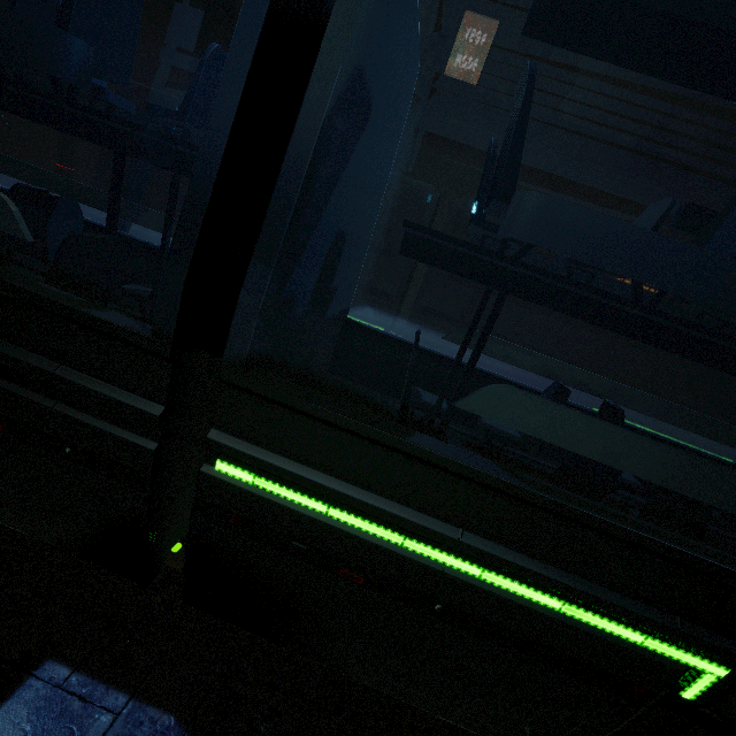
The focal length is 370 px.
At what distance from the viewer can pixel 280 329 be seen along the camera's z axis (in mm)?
2428

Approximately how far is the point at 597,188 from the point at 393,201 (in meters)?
12.4

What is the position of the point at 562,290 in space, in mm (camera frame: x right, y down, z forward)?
(1375, -548, 2596)

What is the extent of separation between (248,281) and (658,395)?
11.4m

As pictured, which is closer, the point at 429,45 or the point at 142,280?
the point at 142,280

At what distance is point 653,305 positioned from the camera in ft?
7.72

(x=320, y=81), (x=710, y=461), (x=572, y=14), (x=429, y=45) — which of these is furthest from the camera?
(x=429, y=45)

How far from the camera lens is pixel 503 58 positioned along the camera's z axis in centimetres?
3022

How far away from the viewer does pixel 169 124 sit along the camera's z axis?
3715mm

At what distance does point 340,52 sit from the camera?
1841 millimetres

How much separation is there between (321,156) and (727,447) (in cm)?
1068

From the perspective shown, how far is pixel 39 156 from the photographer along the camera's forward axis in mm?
27750

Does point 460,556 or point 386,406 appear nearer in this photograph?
point 460,556

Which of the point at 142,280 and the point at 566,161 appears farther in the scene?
the point at 566,161

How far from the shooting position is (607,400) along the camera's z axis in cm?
383

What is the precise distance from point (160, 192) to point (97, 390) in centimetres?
1103

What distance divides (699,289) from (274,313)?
89.5 inches

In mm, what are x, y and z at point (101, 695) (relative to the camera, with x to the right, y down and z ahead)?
(-1683, 2068, 2326)

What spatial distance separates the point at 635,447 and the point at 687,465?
29 centimetres

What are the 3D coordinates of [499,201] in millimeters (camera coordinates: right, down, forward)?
(768, -969, 2146)

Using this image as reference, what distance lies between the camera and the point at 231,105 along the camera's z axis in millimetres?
1916

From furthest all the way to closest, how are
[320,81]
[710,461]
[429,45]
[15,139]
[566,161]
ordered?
[429,45] > [15,139] > [566,161] > [710,461] > [320,81]

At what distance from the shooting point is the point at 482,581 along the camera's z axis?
7.36ft
